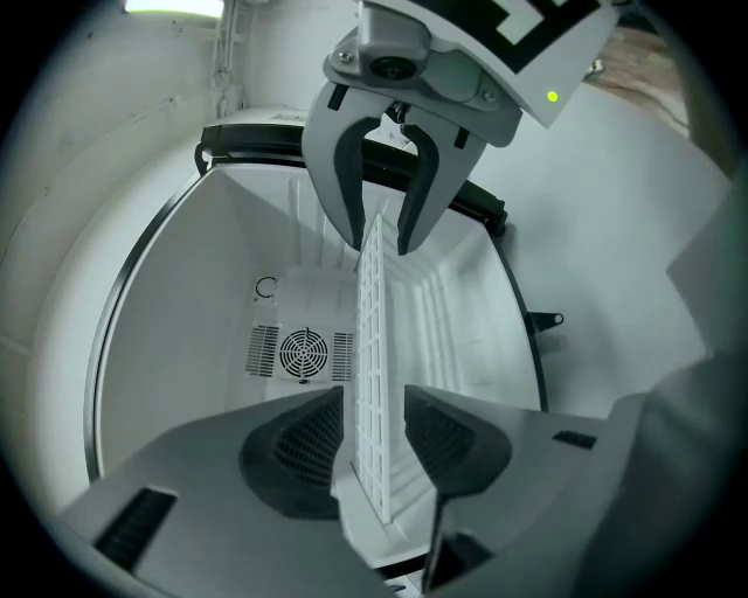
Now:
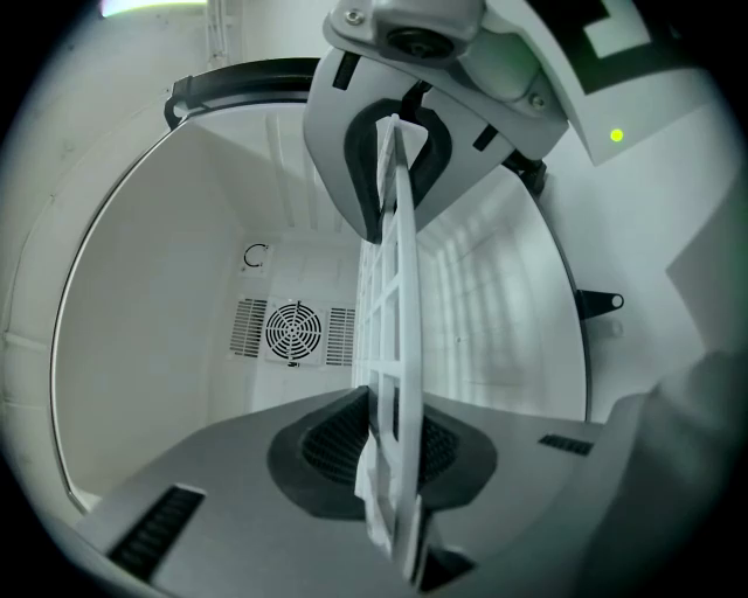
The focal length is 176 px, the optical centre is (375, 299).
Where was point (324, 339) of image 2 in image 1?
[330, 359]
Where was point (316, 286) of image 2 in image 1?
[321, 315]
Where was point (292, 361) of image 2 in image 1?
[304, 379]
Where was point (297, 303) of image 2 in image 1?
[306, 329]
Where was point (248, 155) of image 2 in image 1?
[273, 207]
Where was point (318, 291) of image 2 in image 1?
[323, 318]
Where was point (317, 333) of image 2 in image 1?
[324, 354]
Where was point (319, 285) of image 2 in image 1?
[323, 314]
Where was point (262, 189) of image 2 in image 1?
[279, 234]
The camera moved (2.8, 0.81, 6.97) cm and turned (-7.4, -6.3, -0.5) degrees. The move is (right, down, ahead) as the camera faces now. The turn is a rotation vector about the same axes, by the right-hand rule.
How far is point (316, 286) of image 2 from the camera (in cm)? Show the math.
Same point in image 1: (321, 315)
Lens distortion: small
Without the rotation = (321, 315) rotated by (7.4, 6.3, 0.5) degrees = (342, 292)
Shift in x = 342 - 316 = 26 px
Pixels from centre = 342 - 375 = -33 px
Depth = (focal length * move right - pixels from centre * move ahead) / shift = (176 * 2.8 - (-33) * 6.97) / 26 = (492.8 - (-230.01)) / 26 = 722.81 / 26 = 27.8 cm
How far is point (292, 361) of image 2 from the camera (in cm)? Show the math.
Same point in image 1: (304, 379)
Lens distortion: too large to triangulate
Estimated depth ≈ 23.9 cm
